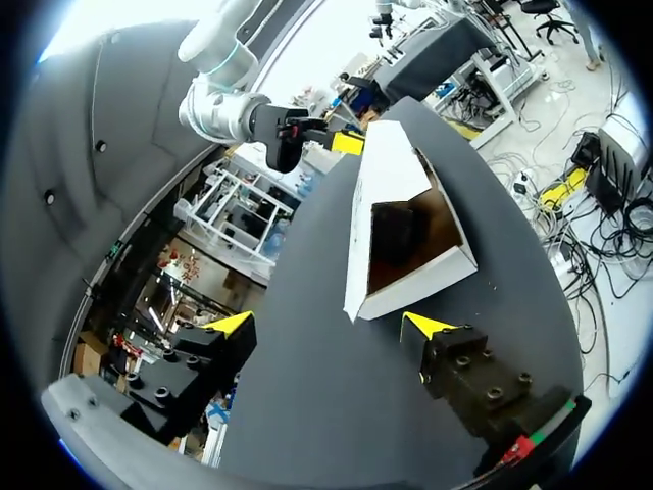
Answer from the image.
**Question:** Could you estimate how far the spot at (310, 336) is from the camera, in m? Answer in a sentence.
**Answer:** The distance between the lens and the spot at (310, 336) is 0.318 metres.

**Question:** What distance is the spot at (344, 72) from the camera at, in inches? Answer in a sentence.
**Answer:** Looking through the camera, the spot at (344, 72) is about 121.7 inches away.

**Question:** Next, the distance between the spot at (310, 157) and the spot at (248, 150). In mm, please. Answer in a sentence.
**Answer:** The distance from the spot at (310, 157) to the spot at (248, 150) is 1373 millimetres.

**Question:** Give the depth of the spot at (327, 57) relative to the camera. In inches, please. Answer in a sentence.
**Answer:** The spot at (327, 57) appears at a camera distance of 132.8 inches.

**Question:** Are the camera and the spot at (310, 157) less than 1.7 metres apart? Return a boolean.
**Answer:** False

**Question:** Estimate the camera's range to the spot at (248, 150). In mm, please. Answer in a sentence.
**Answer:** From where the picture was taken, the spot at (248, 150) is about 4050 millimetres away.

